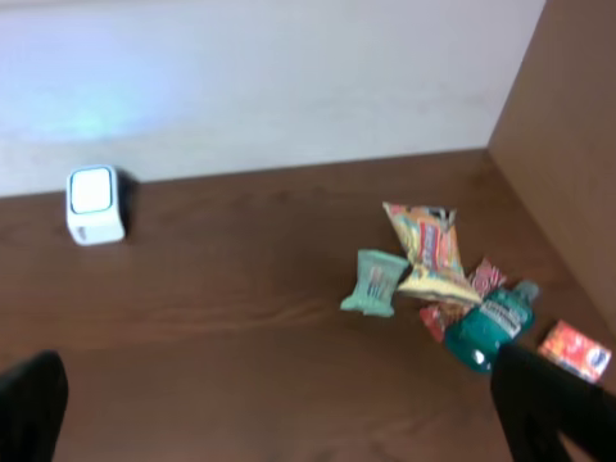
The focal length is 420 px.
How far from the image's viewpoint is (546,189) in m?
0.746

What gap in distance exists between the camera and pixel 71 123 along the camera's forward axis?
0.672 meters

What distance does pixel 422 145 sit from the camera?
85.7 centimetres

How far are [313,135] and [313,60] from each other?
0.149 m

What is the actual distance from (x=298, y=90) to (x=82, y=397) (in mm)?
580

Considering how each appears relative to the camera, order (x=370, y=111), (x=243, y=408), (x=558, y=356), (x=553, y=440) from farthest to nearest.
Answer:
1. (x=370, y=111)
2. (x=558, y=356)
3. (x=243, y=408)
4. (x=553, y=440)

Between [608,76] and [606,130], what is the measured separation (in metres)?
0.072

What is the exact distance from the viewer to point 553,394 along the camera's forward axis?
79 millimetres

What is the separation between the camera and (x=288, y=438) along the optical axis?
1.793 feet

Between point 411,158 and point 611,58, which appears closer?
point 611,58

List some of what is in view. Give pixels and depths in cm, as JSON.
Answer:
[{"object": "teal bottle", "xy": [490, 327], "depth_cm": 60.9}, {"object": "yellow snack bag", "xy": [427, 250], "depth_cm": 68.5}, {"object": "red packet", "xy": [574, 348], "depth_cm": 63.1}, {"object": "brown board", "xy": [610, 154], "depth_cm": 61.6}, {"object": "pale green packet", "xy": [374, 280], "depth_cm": 65.0}]

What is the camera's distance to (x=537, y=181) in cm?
76.3

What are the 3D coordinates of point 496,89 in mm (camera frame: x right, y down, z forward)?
(339, -258, 782)

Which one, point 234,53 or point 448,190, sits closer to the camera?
point 234,53

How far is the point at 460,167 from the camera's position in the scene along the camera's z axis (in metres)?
0.859

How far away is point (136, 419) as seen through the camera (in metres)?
0.549

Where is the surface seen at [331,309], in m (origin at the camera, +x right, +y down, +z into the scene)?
(0.036, 0.124, 0.662)

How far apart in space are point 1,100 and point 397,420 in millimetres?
763
